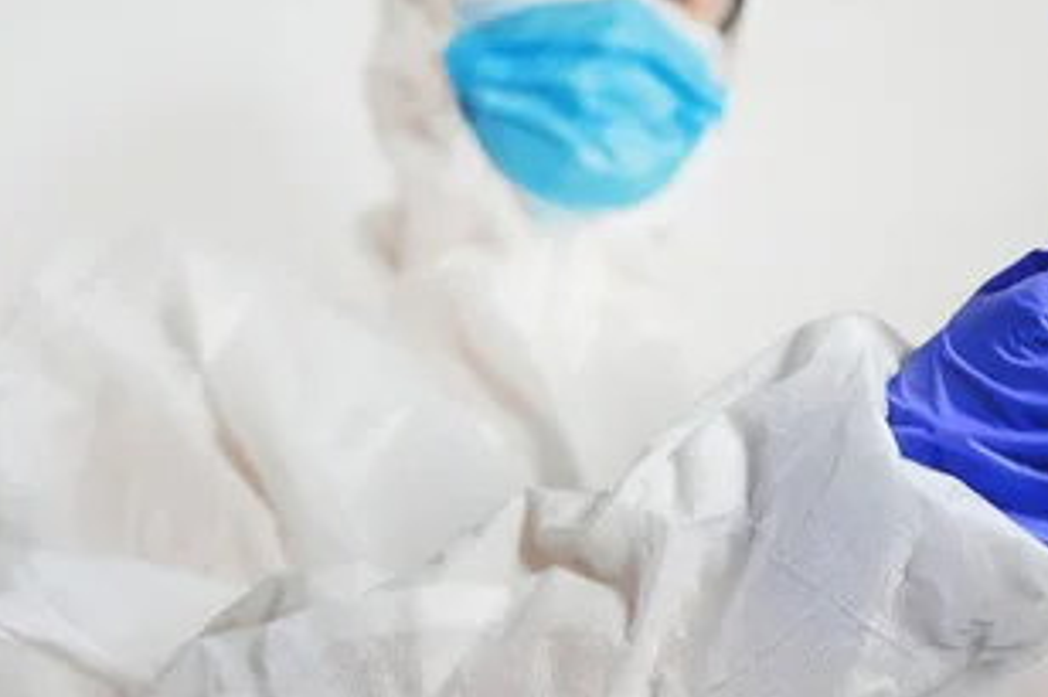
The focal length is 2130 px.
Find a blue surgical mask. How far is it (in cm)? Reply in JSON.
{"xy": [583, 86], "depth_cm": 93.6}
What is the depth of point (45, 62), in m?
1.126
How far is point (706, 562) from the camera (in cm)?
71.4
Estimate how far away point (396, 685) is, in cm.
70.8
